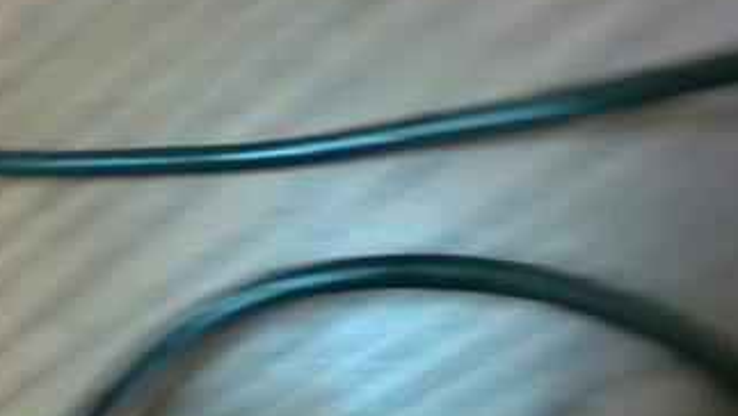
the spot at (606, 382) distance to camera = 0.114 m.
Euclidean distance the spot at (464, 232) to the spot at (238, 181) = 0.040 m.
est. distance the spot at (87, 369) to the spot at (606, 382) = 0.088 m.
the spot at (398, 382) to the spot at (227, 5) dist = 0.075 m.
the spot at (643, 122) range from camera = 0.120 m.
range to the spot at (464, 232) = 0.122 m.
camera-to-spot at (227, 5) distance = 0.139 m.
